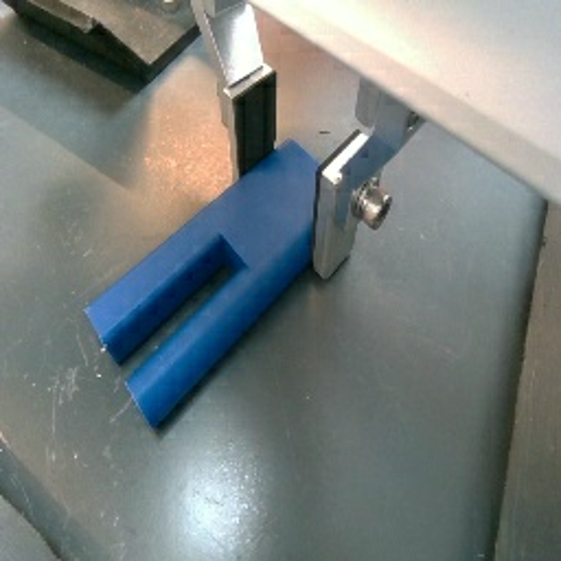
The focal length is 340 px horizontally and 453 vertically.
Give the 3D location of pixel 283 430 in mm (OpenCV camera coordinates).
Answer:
(3, 38, 114)

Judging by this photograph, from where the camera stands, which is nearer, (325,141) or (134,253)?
(134,253)

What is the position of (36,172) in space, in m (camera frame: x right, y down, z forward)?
(-0.115, -0.039, 0.164)

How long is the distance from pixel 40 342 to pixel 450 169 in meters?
0.189

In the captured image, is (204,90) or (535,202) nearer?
(535,202)

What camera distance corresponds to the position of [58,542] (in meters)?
0.099

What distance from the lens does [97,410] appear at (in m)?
0.116

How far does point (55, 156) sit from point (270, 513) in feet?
0.528

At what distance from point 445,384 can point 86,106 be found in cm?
20.3

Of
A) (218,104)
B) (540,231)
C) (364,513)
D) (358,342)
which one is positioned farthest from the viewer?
(218,104)

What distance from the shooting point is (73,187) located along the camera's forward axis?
160 millimetres

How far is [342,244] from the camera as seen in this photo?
13.0 centimetres

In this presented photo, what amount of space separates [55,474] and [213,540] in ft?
0.174

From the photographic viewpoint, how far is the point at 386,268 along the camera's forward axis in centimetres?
14.3

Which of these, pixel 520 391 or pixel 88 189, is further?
pixel 88 189

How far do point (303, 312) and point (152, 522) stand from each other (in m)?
0.073

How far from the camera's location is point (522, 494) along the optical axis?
9.5 centimetres

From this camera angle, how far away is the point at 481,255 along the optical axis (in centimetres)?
14.7

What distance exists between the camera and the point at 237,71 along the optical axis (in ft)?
0.409

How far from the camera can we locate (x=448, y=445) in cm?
11.3

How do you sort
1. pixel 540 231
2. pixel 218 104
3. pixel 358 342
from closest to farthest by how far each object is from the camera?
1. pixel 358 342
2. pixel 540 231
3. pixel 218 104

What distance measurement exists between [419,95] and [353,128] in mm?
125

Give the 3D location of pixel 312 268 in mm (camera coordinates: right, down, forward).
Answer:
(16, -4, 142)
